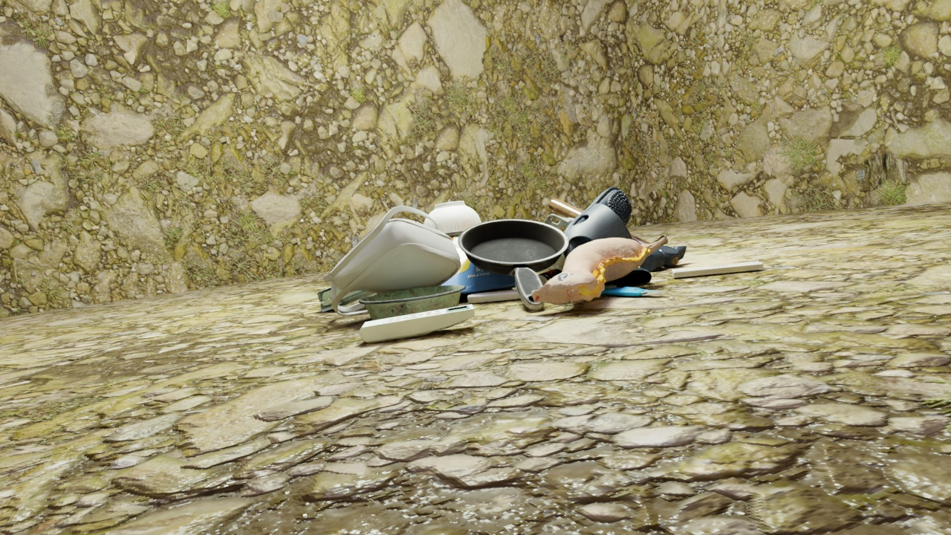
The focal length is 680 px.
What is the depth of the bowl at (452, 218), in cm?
133.2
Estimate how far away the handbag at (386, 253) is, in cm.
108.9
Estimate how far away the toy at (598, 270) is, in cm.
96.3
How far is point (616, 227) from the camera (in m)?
1.360
